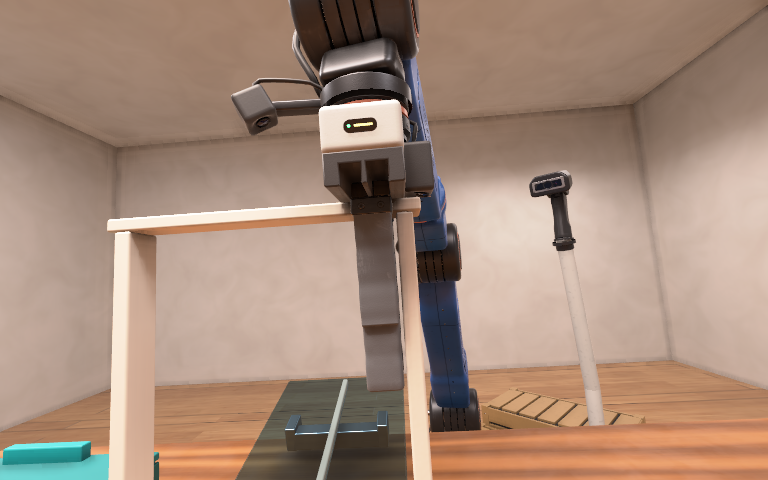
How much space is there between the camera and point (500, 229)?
11.459 ft

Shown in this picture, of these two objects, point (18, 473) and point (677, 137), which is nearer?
point (18, 473)

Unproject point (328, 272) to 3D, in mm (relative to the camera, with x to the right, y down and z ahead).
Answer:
(-599, 351, 3539)

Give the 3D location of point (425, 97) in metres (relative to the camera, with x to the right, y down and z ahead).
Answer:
(0.401, -1.376, 3.164)

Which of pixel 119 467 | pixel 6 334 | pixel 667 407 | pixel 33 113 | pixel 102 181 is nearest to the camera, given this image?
pixel 119 467

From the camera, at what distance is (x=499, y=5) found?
2.114m

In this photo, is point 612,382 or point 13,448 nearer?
point 13,448

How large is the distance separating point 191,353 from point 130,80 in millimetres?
2655

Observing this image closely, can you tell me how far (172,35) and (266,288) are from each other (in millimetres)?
2338

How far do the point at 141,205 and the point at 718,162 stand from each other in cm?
559.3

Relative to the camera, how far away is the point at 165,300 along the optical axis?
359.8 centimetres

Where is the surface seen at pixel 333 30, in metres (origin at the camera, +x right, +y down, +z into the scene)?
(-0.036, -0.149, 0.233)

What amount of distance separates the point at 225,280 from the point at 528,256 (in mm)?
3271

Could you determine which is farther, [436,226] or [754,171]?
[754,171]

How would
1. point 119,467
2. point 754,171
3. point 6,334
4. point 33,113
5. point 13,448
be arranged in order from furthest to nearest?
point 33,113
point 6,334
point 754,171
point 13,448
point 119,467

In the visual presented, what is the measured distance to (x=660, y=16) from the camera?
2300 millimetres

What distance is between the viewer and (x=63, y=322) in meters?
3.085

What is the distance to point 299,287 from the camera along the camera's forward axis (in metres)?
3.538

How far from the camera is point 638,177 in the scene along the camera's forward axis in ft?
11.404

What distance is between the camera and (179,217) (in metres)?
0.237

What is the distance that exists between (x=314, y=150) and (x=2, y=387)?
3.305m

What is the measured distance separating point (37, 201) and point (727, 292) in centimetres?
595.7

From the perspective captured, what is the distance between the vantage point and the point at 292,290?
353.8 cm
